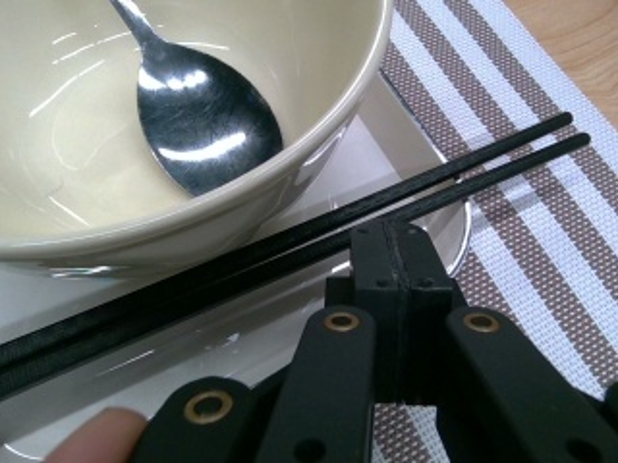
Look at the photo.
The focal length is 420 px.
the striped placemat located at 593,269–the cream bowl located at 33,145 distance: 18.0 centimeters
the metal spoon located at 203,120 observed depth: 11.6 centimeters
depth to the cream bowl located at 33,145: 13.0 centimeters
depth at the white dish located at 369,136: 14.7 centimeters
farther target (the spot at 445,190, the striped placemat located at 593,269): the striped placemat located at 593,269
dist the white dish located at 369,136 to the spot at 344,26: 5.1 centimeters
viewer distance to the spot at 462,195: 11.6 centimeters
